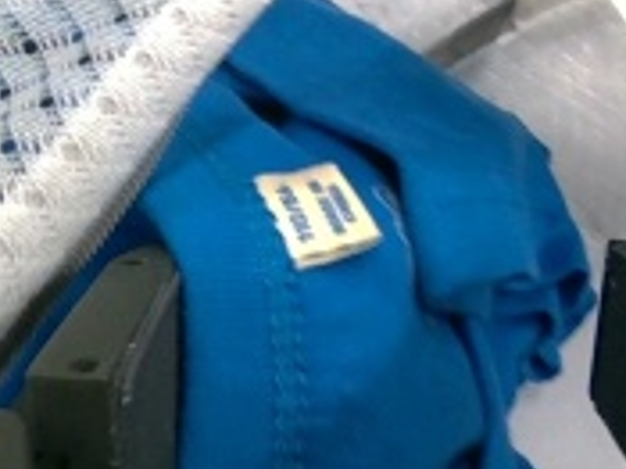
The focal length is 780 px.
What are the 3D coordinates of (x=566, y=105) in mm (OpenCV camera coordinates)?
(77, -39, 237)

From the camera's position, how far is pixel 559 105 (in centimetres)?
23.8

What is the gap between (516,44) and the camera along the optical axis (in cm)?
23.9

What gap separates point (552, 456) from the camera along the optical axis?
19.7 centimetres

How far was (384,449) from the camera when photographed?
0.11 m

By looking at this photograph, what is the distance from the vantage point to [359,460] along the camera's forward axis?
108mm

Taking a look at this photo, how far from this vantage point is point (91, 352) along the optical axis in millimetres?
76

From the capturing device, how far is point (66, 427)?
0.234ft

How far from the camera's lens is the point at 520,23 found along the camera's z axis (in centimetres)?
24.1

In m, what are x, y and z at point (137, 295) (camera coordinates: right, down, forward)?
(-0.020, 0.007, 0.088)

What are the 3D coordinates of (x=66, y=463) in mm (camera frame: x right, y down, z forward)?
(-23, 21, 71)

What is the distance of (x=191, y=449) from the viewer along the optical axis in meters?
0.09
